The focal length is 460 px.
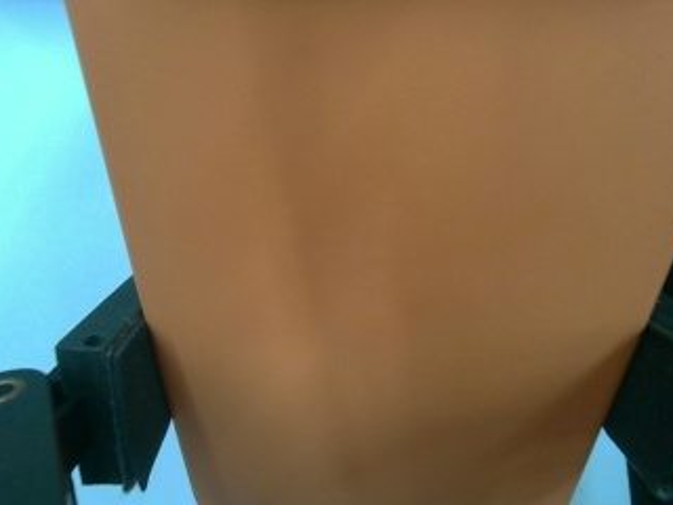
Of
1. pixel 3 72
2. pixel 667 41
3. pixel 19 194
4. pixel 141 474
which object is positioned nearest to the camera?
pixel 667 41

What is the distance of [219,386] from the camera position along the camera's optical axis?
0.228 ft

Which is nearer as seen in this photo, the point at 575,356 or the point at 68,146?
the point at 575,356

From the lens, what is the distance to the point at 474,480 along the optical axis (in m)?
0.08

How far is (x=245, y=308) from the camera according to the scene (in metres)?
0.06

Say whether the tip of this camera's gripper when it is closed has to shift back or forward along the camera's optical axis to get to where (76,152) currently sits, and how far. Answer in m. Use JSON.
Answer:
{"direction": "forward", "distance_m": 0.106}

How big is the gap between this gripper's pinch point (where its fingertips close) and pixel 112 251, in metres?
0.13

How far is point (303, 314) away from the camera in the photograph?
0.06 meters

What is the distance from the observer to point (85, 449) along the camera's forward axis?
0.06 m

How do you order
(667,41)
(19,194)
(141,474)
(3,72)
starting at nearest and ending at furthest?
(667,41)
(141,474)
(19,194)
(3,72)

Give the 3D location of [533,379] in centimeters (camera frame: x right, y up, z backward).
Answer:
(2.9, -1.9, -6.8)

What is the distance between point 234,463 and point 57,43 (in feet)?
0.91

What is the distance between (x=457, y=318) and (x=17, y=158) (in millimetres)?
239

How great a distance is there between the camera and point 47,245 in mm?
196

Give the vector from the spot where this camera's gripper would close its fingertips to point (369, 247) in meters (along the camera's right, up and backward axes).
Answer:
(-0.003, 0.008, 0.057)

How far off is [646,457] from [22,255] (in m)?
0.22

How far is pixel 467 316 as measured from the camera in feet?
0.20

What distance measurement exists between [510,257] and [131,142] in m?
0.05

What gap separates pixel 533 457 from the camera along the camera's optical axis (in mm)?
78

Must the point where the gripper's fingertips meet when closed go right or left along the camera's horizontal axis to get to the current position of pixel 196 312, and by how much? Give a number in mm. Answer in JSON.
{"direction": "left", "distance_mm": 26}

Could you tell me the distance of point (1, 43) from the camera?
0.846ft

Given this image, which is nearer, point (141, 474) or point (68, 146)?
point (141, 474)

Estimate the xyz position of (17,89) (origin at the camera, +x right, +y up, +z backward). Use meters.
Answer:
(-0.172, 0.088, -0.240)

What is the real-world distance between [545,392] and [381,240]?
0.04 meters

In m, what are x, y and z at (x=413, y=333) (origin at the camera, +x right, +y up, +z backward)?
(0.011, -0.011, -0.063)

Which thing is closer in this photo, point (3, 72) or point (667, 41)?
point (667, 41)
